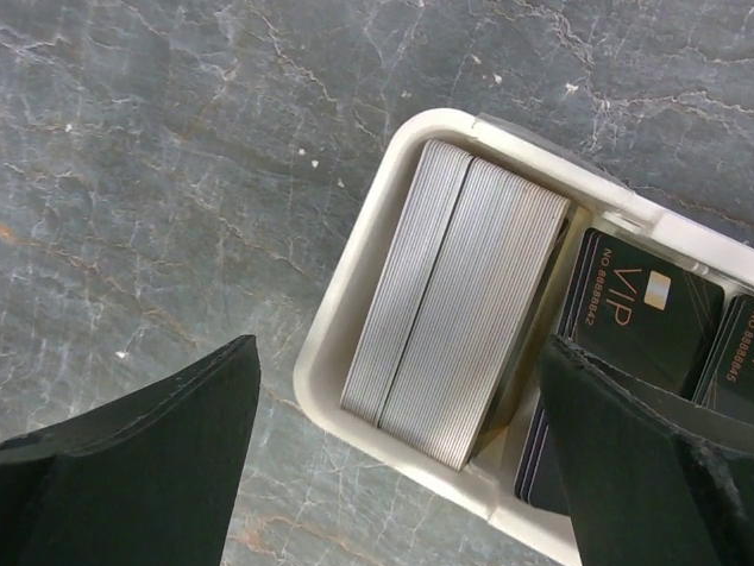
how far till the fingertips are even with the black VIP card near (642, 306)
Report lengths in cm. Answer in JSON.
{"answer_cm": 1.7}

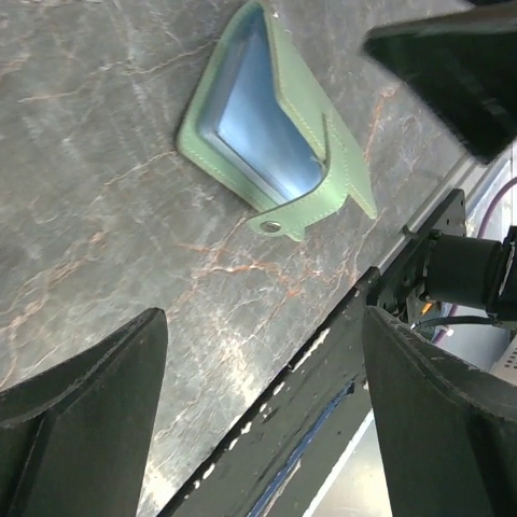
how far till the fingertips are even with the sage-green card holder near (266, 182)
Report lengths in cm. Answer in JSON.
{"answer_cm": 9.9}

